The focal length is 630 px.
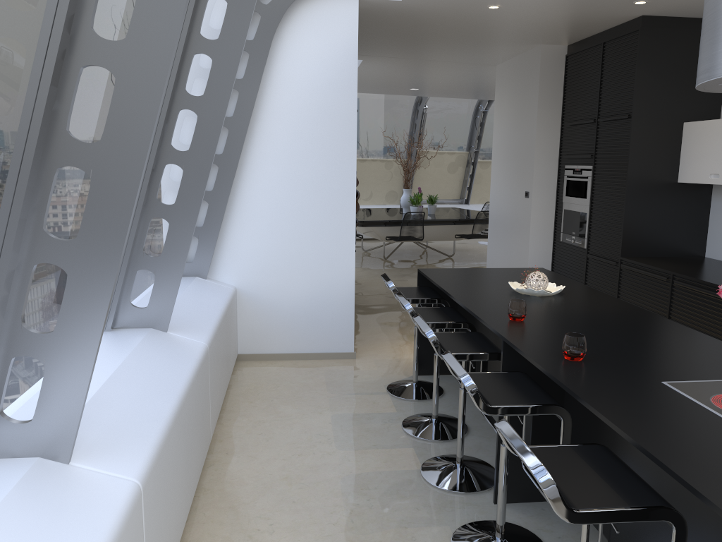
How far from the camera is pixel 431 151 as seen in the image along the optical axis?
13.7m

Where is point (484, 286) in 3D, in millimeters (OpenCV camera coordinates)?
(822, 101, 4152)

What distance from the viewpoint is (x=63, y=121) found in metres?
1.79

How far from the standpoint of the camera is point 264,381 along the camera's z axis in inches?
187

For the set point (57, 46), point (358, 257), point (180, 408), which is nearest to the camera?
point (57, 46)

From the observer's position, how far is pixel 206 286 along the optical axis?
4816mm

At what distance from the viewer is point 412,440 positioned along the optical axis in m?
3.79

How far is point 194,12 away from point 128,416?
204 centimetres

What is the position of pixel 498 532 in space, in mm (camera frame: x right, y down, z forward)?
(591, 1126, 2695)

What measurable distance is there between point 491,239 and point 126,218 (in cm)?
685

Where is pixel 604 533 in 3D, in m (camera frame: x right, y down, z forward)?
(0.83, 0.90, 2.14)

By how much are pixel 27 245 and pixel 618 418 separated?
6.21 ft

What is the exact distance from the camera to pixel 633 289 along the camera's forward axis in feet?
17.7

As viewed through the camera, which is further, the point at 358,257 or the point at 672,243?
the point at 358,257

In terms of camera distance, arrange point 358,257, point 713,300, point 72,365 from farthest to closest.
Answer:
1. point 358,257
2. point 713,300
3. point 72,365

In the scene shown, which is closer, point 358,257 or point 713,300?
point 713,300

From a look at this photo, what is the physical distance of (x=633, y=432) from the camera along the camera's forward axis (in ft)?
6.26

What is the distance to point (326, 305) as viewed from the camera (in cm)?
524

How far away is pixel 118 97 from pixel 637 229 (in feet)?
16.1

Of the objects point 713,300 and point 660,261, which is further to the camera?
point 660,261

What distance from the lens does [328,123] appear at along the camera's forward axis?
499cm

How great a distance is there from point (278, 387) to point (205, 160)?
1.96 meters

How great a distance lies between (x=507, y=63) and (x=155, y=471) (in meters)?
6.80
